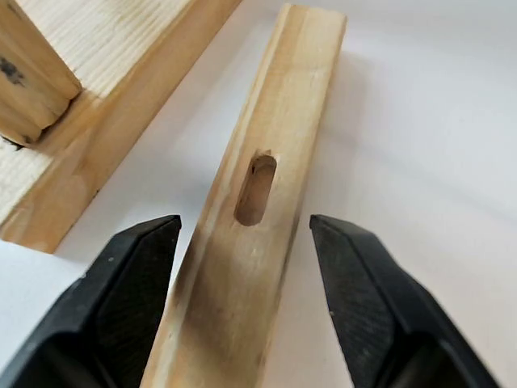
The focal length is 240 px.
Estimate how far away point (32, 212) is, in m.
0.103
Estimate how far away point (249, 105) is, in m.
0.121
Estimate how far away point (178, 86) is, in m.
0.163
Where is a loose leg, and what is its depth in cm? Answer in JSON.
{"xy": [256, 190], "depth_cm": 11.1}
